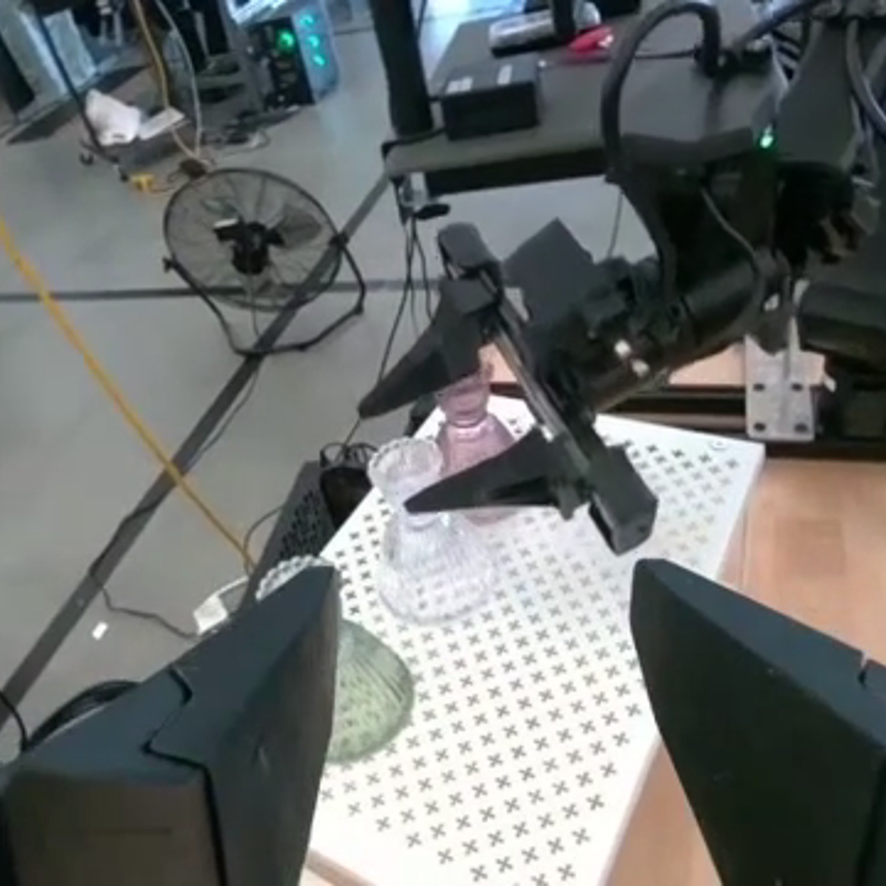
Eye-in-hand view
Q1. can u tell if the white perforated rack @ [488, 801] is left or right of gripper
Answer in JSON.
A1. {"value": "right"}

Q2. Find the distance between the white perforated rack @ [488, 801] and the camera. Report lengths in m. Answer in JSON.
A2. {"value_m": 0.349}

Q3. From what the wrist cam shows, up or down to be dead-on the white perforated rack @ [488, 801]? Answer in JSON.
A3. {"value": "down"}

